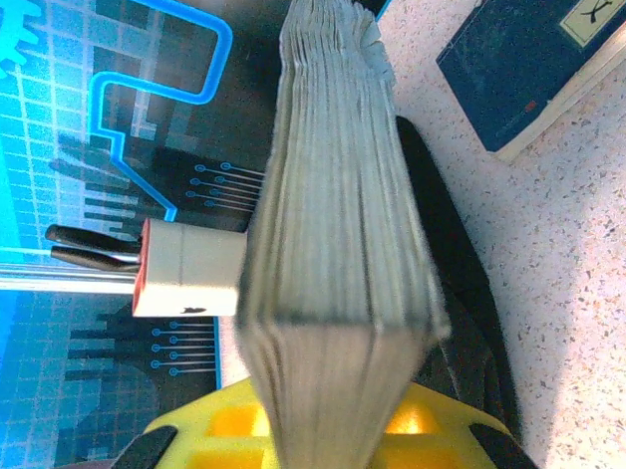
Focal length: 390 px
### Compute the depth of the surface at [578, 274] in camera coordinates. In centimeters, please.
23.1 cm

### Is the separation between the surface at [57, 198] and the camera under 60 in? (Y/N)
Y

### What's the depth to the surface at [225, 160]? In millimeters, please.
657 mm

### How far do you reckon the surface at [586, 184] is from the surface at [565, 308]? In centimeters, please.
7.6 cm

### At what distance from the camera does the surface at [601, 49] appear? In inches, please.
8.5 in

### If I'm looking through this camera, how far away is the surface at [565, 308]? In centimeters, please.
23.5 cm

